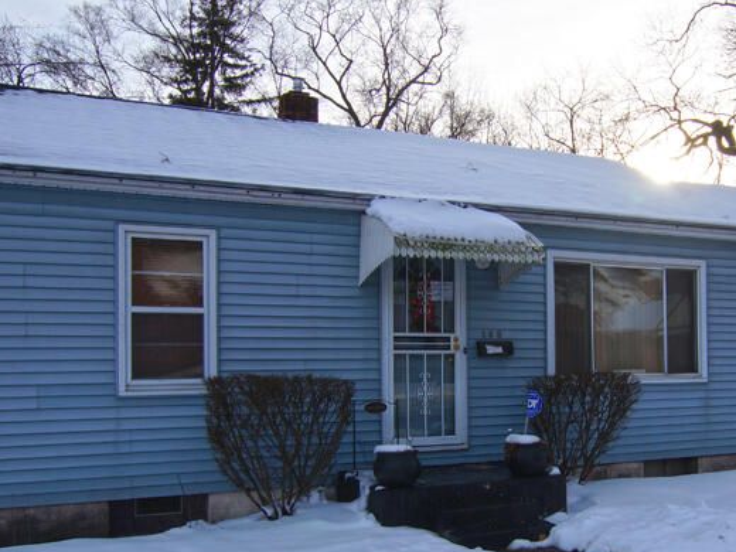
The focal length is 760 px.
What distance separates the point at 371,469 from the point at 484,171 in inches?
157

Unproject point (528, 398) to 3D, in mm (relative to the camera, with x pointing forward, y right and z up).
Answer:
(7530, 1627, -1238)

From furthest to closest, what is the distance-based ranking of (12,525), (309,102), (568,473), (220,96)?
(220,96), (309,102), (568,473), (12,525)

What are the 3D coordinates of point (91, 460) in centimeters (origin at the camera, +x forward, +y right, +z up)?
(688, -235, -161)

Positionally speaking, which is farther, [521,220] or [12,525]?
[521,220]

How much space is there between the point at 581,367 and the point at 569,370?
0.52 feet

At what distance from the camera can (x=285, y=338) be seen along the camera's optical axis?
7.47 metres

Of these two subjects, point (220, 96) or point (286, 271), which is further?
point (220, 96)

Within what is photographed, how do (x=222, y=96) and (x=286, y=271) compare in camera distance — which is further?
(x=222, y=96)

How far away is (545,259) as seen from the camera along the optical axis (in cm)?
839

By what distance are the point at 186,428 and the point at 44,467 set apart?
1150 millimetres

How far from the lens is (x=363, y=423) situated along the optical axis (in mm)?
7605

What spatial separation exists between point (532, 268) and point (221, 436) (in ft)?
12.4

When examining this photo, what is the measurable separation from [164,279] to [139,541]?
2.31 meters

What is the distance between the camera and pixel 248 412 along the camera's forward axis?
22.4 ft

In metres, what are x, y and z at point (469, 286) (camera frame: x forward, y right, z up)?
(8.12, 1.09, -0.11)

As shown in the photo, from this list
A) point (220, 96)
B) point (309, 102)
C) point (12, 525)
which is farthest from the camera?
point (220, 96)

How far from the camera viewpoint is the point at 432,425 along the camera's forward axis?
7806mm

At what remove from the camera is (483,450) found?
789 cm

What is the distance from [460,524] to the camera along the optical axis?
21.3 ft

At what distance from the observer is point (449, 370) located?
7.95 meters

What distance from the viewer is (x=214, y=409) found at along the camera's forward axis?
6.80 meters

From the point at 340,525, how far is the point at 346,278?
96.0 inches
